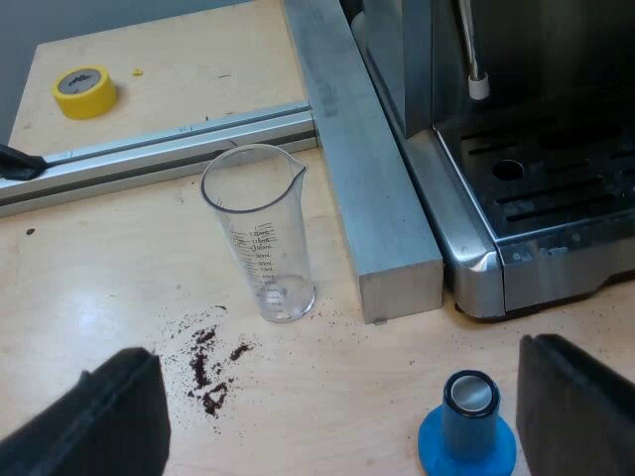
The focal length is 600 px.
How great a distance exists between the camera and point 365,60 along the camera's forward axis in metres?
0.496

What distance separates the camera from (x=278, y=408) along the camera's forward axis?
1.182ft

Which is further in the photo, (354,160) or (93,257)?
(93,257)

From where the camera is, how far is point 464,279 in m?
0.353

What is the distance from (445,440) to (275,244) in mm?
136

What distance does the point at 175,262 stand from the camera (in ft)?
1.468

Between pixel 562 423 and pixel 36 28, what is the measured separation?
32.32 inches

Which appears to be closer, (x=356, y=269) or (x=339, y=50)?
(x=356, y=269)

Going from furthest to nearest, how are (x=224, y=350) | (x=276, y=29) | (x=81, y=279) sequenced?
1. (x=276, y=29)
2. (x=81, y=279)
3. (x=224, y=350)

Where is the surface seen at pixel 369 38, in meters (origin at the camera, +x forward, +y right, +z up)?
(0.482, 0.035, 0.172)

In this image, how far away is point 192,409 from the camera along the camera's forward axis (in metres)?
0.367

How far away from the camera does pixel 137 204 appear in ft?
1.620

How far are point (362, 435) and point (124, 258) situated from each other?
231mm

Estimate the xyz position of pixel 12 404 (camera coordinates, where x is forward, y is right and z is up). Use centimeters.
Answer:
(38.7, -20.0, -9.7)

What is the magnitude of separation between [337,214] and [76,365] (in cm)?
20.2

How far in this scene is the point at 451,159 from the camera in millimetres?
396

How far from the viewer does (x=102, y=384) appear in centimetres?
9.9

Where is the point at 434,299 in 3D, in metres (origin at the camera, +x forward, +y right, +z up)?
(0.381, 0.069, -0.030)

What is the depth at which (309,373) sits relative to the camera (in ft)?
1.223

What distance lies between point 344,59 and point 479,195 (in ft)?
0.640

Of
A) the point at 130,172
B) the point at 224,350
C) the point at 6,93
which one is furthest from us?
the point at 6,93

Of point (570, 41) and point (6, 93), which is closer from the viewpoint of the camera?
point (570, 41)

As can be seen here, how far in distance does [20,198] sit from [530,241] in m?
0.401
